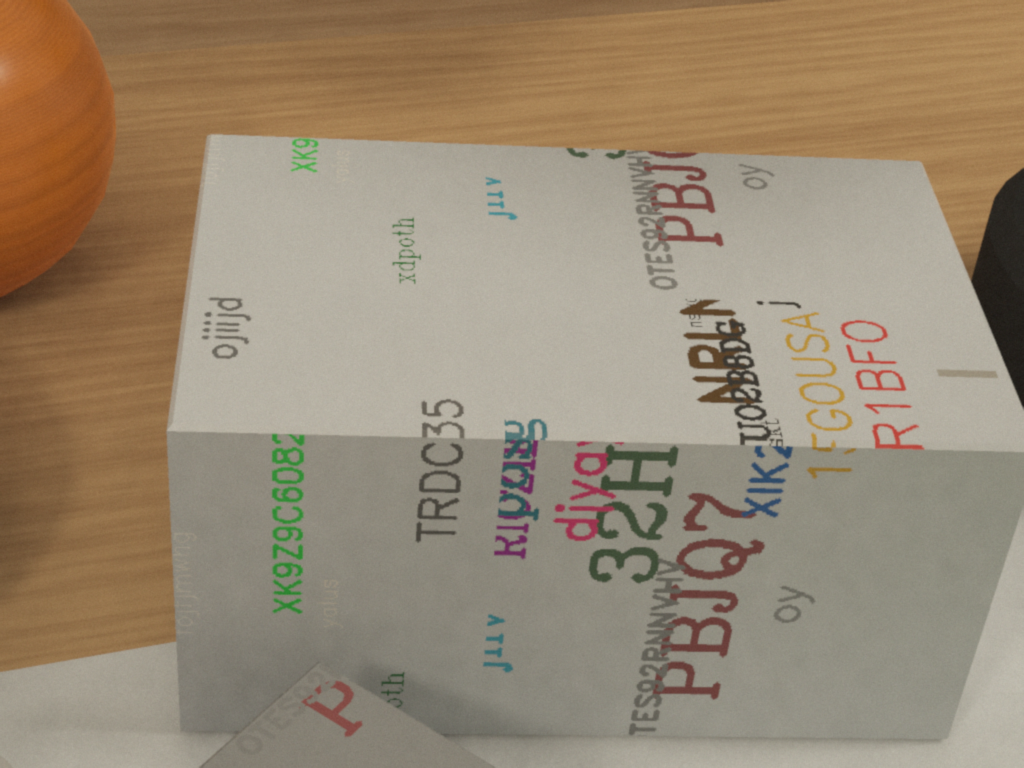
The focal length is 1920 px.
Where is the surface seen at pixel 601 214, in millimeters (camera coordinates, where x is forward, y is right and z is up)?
(320, 15, 28)

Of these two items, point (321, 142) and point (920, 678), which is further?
point (321, 142)

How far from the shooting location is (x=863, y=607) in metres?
0.299

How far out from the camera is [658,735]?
1.033ft

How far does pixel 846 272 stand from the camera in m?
0.312

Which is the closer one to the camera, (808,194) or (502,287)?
(502,287)

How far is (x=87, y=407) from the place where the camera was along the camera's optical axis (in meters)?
0.373

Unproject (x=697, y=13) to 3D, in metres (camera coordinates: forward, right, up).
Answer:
(0.522, 0.050, 0.101)

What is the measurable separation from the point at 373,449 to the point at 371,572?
0.080ft

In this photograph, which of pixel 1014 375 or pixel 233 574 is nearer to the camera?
pixel 233 574

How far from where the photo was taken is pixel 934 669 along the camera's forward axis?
308mm

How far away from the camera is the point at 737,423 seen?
0.915 ft

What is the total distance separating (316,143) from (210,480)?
78mm

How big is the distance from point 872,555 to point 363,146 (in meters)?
0.112

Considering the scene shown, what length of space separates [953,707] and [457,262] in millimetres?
109

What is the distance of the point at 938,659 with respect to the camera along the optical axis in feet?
1.007

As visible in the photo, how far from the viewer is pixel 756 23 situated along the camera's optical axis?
0.520 metres

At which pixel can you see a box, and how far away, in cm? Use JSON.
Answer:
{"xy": [585, 440], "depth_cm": 27.4}
